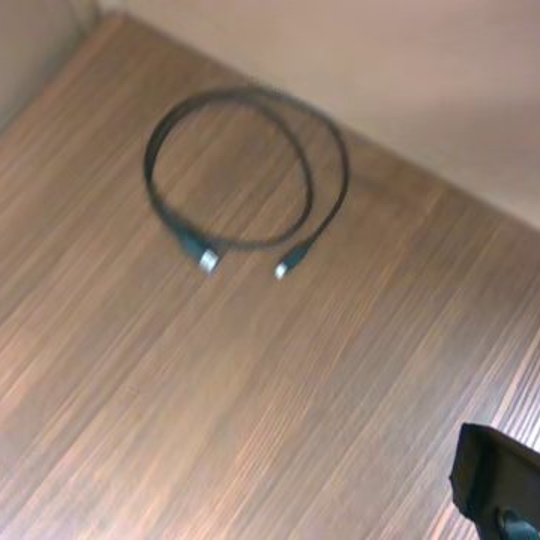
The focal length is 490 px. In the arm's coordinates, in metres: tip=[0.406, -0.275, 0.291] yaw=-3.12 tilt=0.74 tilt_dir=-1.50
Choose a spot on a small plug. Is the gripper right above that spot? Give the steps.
Small plug: at (293, 257)
Going straight down, the gripper lands at: (251, 432)
Gap right in the image ≈ 0.038 m
Gap up in the image ≈ 0.142 m
Image right, in the arm's axes = (cos(yaw), sin(yaw)) = (cos(-3.12), sin(-3.12)) = (-1.000, -0.022)
Image up, in the arm's axes = (-sin(yaw), cos(yaw)) = (0.022, -1.000)
Move = gap right * image right + gap up * image up = 0.038 * (-1.000, -0.022) + 0.142 * (0.022, -1.000) = (-0.035, -0.143) m
Goal = tip + move = (0.406, -0.275) + (-0.035, -0.143) = (0.371, -0.418) m
Length of the move = sqrt((-0.035)^2 + (-0.143)^2) = 0.147 m
Lined up (within 0.02 m)? 0.147 >= 0.02, so no
